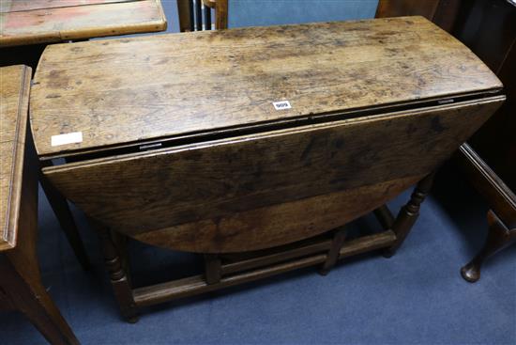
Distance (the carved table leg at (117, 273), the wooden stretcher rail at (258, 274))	0.43 m
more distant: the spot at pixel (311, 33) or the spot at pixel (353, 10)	the spot at pixel (353, 10)
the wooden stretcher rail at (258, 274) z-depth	1.75 m
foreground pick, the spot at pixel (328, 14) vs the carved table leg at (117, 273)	the carved table leg at (117, 273)
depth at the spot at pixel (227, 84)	1.37 m
